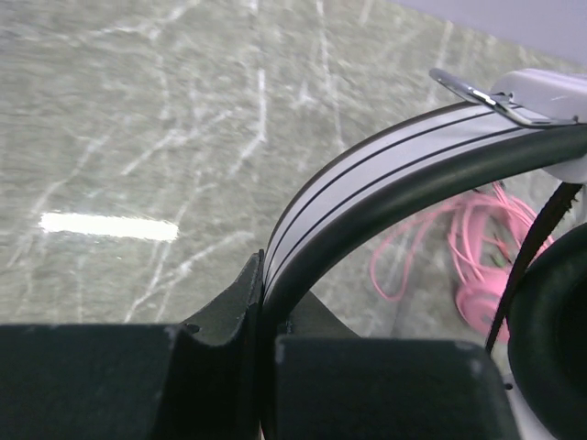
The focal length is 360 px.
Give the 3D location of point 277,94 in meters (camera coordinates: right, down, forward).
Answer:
(-0.020, -0.174, 0.490)

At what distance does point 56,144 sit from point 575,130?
46.7 cm

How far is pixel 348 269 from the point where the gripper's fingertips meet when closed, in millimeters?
354

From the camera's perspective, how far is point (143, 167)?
0.426m

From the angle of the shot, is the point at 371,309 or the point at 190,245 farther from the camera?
the point at 371,309

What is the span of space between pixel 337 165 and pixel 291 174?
1.275 feet

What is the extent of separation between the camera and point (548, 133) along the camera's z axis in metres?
0.068

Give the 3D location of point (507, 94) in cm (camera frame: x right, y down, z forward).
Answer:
(5.3, -3.2, 8.8)

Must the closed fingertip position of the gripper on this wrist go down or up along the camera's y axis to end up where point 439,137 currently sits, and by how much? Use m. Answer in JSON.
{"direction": "up", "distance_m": 0.036}

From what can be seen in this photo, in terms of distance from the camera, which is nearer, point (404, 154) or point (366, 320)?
point (404, 154)

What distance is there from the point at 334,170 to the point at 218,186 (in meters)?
0.370

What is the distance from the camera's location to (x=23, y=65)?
15.74 inches

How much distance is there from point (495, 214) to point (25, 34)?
0.686 metres

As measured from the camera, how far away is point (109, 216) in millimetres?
408

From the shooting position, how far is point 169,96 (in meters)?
0.445

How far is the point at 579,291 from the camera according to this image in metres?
0.134

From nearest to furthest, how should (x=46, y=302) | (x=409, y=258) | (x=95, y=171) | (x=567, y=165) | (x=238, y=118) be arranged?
(x=567, y=165) < (x=46, y=302) < (x=95, y=171) < (x=238, y=118) < (x=409, y=258)

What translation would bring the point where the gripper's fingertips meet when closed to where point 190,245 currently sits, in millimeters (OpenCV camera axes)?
(-116, 10, 282)

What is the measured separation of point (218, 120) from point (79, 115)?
0.160 metres

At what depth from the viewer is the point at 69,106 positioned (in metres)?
0.409

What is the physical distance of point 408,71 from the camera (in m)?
0.563

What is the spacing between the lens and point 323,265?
0.081 m

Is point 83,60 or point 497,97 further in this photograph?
point 83,60

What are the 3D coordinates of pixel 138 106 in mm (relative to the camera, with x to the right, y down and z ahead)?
(-186, -140, 433)

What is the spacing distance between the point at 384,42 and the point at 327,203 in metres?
0.561

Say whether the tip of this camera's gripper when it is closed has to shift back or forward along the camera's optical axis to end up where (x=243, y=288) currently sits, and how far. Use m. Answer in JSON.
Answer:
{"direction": "back", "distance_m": 0.044}

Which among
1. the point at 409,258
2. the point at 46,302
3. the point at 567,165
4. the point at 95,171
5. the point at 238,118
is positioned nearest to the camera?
the point at 567,165
